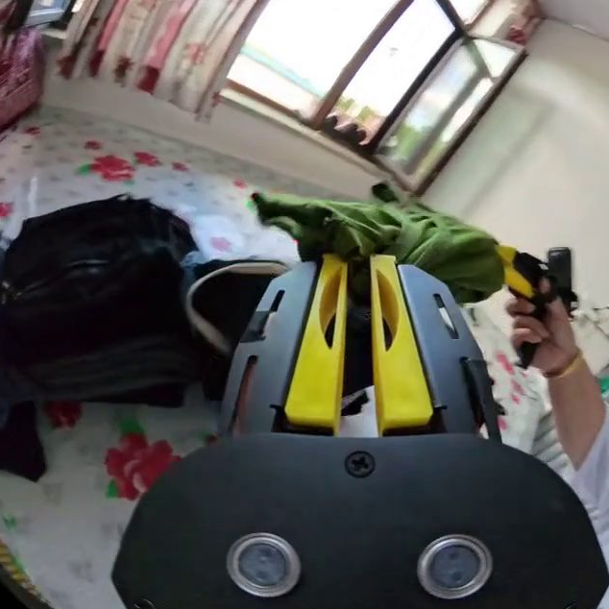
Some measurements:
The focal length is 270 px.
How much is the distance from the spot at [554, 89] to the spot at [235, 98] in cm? around 213.3 centimetres
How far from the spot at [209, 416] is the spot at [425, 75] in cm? around 229.4 centimetres
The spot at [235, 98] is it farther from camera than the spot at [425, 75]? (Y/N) N
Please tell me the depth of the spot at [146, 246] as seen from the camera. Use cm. around 33.1 centimetres
